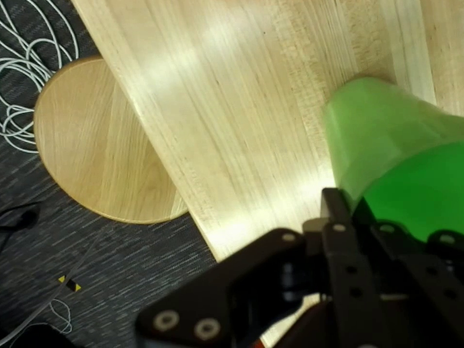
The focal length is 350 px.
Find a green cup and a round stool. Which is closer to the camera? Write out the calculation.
Green cup: pixel (381, 121), depth: about 17.5 cm
Round stool: pixel (105, 145), depth: about 64.9 cm
Depths: 17.5 < 64.9
Answer: green cup
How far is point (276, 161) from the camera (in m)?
0.316
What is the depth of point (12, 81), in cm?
126.7
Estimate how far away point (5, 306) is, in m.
1.786
